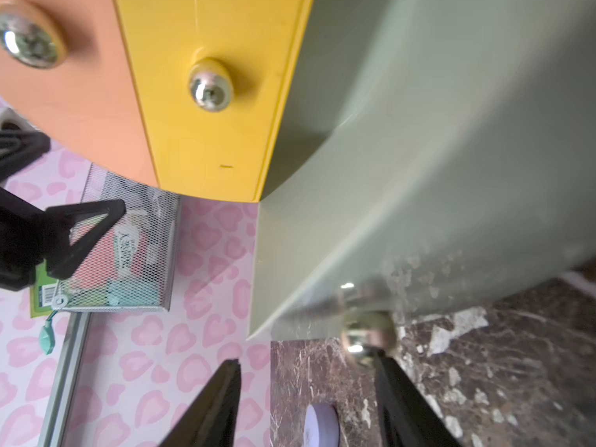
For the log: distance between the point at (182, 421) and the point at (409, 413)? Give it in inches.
About 2.3 inches.

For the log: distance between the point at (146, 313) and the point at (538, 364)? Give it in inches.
About 26.8 inches.

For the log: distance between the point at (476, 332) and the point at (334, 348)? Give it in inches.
About 7.0 inches.

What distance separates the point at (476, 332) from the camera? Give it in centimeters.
It's roughly 13.3 centimeters from the lens.

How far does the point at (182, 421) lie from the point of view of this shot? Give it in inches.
Around 2.6 inches.

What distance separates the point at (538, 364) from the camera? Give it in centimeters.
The depth is 10.6 centimeters.

